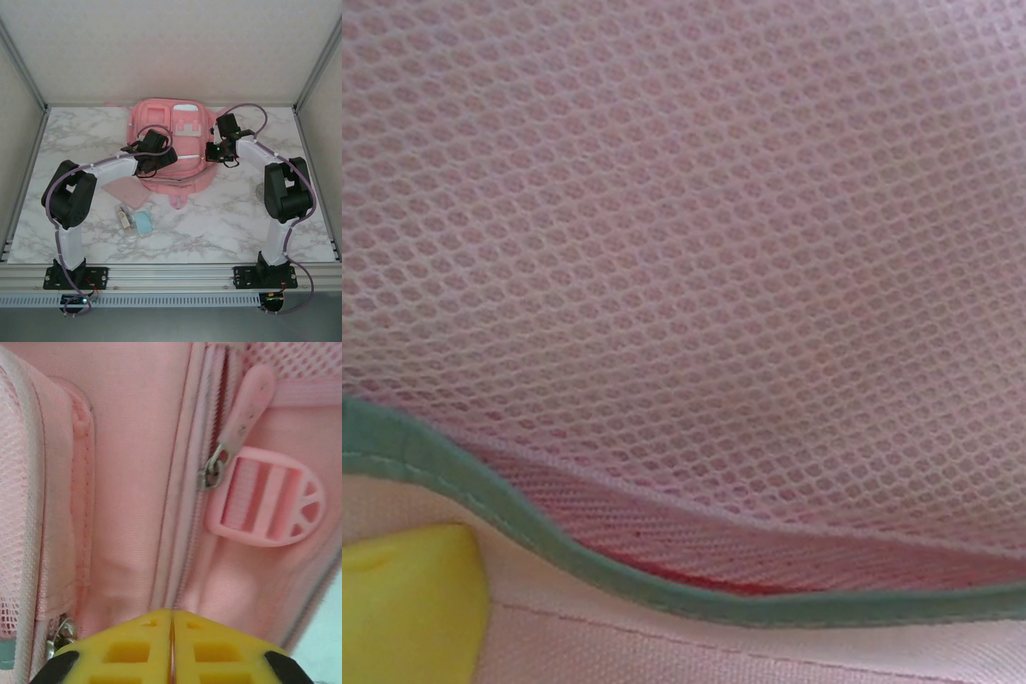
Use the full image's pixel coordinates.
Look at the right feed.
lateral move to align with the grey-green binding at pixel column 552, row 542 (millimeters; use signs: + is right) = -28
